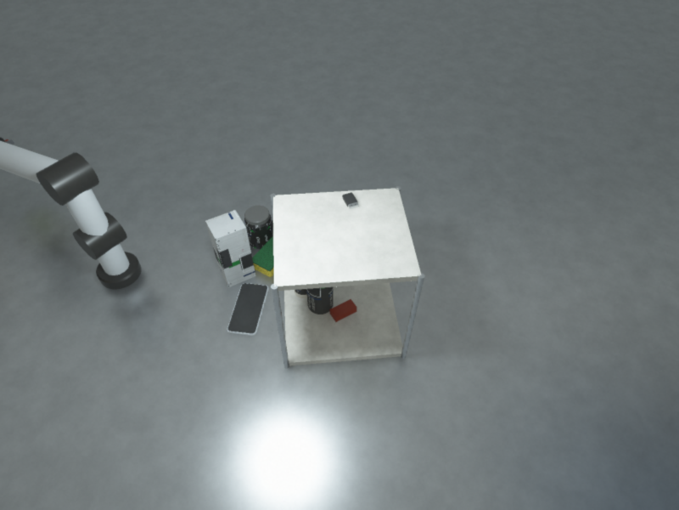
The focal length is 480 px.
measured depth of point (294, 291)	127 cm
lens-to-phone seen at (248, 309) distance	124 cm
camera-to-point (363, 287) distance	128 cm
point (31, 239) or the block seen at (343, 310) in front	The block seen at (343, 310)
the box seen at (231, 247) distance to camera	120 cm
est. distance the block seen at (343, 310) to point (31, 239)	95 cm
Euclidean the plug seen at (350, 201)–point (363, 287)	31 cm
